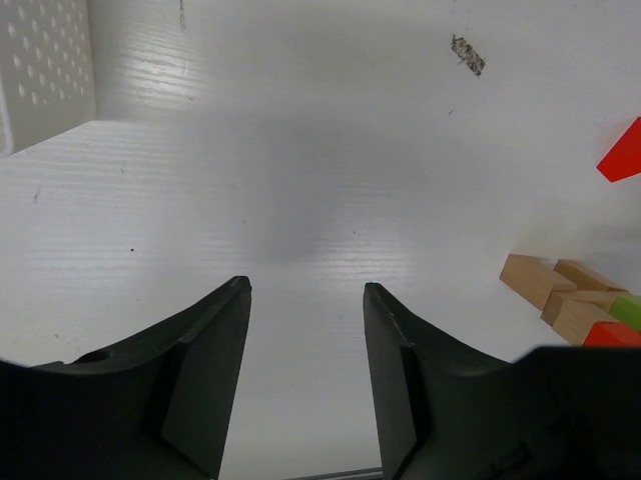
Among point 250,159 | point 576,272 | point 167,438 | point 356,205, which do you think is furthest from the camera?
point 576,272

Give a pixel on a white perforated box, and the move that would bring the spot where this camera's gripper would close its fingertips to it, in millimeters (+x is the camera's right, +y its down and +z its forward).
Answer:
[45,70], offset (-100, -83, 0)

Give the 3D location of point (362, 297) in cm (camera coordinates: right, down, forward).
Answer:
(3.3, 4.2, 30.9)

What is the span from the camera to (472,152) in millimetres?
281

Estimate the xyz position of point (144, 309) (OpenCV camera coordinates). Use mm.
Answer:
(-121, 45, 269)

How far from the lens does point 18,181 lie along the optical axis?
219 millimetres

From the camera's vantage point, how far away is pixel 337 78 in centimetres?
23.9

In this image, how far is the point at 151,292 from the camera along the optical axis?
0.871 ft

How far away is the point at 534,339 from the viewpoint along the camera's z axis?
1.242ft

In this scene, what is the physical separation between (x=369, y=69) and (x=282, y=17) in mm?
59

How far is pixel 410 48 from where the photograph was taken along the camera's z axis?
0.793ft

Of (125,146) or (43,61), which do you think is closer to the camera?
(43,61)

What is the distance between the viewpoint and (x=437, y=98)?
0.259 meters

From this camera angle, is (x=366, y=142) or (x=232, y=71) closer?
(x=232, y=71)

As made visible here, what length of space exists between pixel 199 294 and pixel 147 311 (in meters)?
0.037

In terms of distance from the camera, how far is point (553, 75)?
0.272m

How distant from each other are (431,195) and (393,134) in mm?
56

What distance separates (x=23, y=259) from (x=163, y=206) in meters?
0.090
